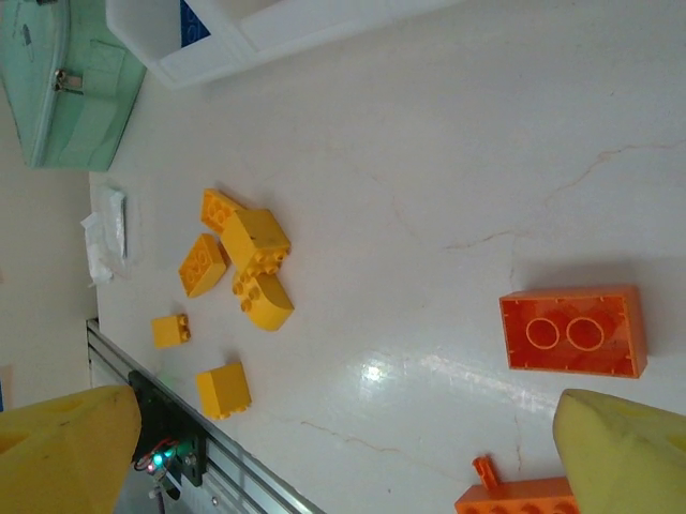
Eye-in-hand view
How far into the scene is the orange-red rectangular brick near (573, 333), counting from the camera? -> Close to 16.5 cm.
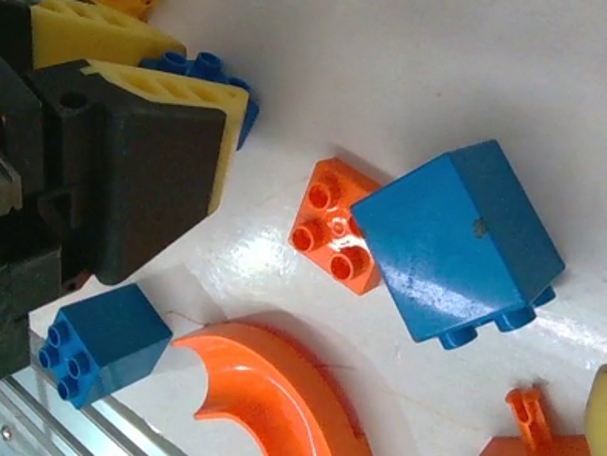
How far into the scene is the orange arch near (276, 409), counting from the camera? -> Close to 21.9 cm.
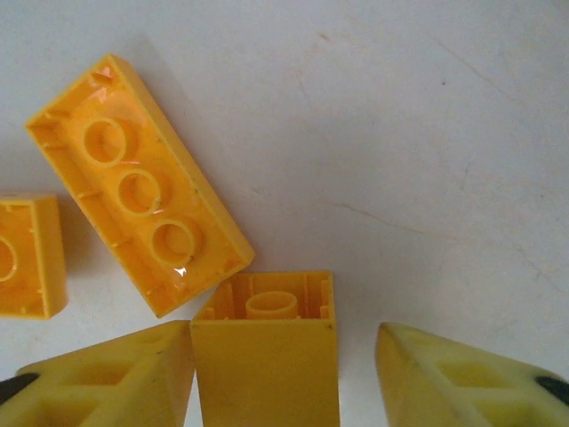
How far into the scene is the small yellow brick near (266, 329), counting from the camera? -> Close to 7.5 cm.
